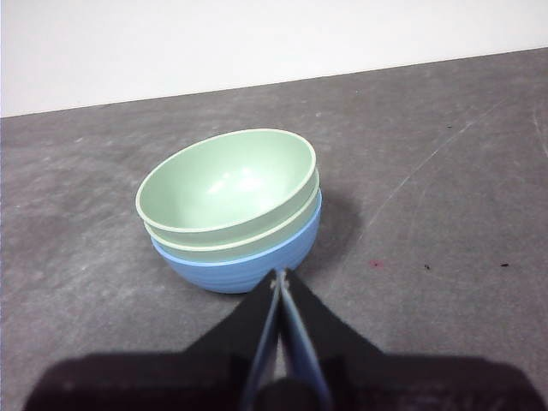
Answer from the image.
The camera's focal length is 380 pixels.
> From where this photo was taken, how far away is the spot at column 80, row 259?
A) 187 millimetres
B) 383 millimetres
B
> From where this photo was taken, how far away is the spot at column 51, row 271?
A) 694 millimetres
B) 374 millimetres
B
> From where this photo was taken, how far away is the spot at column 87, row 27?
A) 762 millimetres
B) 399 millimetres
A
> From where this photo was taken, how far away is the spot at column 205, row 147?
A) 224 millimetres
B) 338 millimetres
B
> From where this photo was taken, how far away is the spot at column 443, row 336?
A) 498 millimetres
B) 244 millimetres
B
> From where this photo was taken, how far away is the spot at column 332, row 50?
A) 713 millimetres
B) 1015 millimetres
A
